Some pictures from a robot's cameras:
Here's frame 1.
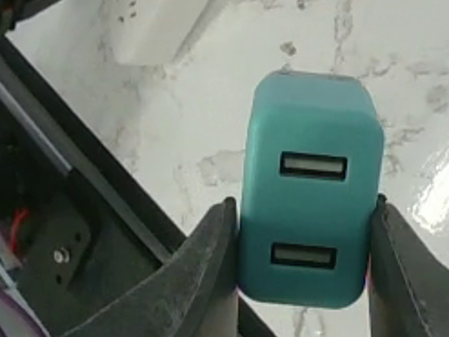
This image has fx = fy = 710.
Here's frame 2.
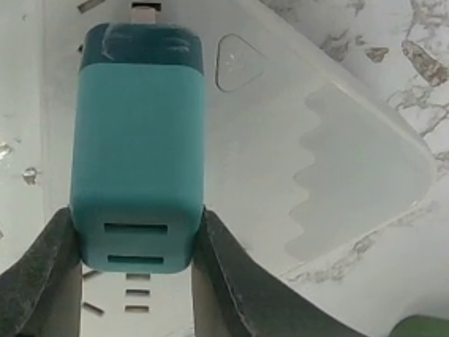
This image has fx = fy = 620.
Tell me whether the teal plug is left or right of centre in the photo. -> left
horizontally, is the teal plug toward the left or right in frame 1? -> right
